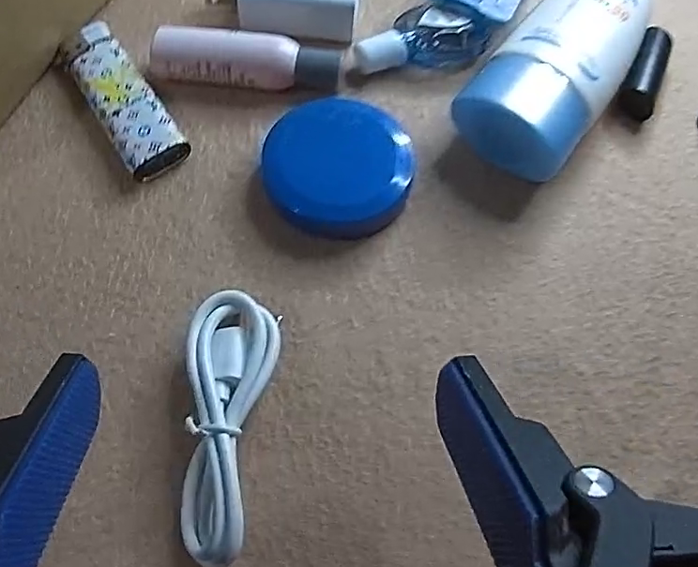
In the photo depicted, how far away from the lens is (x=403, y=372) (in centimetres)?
17.0

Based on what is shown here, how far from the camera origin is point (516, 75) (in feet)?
0.597

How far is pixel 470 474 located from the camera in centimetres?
9.9

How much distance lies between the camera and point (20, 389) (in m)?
0.158

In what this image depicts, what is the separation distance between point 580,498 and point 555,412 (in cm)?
9.7

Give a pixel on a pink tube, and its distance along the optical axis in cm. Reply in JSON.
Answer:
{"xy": [235, 55], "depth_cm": 19.3}

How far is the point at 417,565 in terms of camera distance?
14.8 centimetres

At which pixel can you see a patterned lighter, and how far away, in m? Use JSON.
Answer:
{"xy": [131, 105], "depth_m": 0.189}

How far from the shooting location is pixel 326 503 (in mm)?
154

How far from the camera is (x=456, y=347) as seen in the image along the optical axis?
0.571ft

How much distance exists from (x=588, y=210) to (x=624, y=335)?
0.155 ft

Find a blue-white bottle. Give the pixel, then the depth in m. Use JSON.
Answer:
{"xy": [553, 77], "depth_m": 0.181}

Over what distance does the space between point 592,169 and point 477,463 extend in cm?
14.8

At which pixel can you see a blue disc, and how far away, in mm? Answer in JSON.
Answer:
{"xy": [337, 166], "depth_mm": 180}

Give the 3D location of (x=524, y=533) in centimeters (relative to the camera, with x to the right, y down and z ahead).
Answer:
(2.5, 3.6, 7.4)

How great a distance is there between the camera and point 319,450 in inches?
6.28

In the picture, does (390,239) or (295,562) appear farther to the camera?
(390,239)

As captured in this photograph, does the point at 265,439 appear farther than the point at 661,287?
No

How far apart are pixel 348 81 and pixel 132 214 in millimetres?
95

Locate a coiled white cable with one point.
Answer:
(225, 433)

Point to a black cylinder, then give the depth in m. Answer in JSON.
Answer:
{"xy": [644, 72], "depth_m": 0.207}

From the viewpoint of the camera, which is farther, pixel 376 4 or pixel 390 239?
pixel 376 4

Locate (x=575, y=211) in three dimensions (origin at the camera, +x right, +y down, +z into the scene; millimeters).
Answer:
(82, -24, 196)
